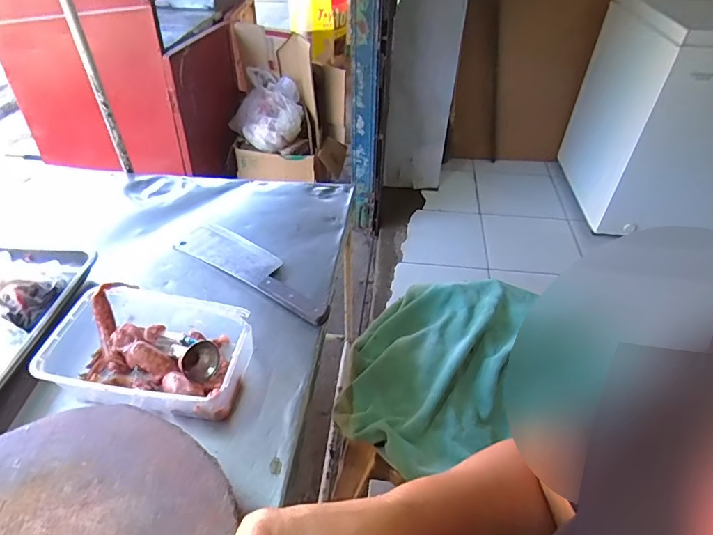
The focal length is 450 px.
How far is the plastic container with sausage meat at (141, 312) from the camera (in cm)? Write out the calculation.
Edges: (50, 334), (247, 368)
Real size: about 27.2 cm
Size in pixels = sqrt((247 - 50)^2 + (368 - 334)^2) = 200 px
Depth = focal length * real size / size in pixels = 450 * 27.2 / 200 = 61.2 cm
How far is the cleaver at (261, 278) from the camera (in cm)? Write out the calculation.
Edges: (187, 234), (329, 312)
Real size: about 28.6 cm
Size in pixels = sqrt((329 - 187)^2 + (312 - 234)^2) = 162 px
Depth = focal length * real size / size in pixels = 450 * 28.6 / 162 = 79.4 cm
